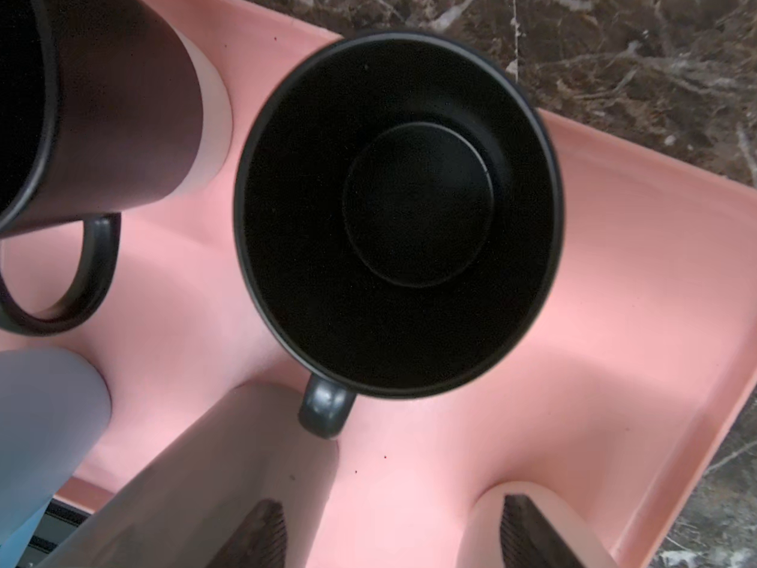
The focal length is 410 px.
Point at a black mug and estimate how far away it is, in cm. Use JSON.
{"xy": [400, 185], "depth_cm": 17.6}
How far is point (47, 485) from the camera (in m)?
0.191
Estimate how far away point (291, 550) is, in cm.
15.1
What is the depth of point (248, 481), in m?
0.153
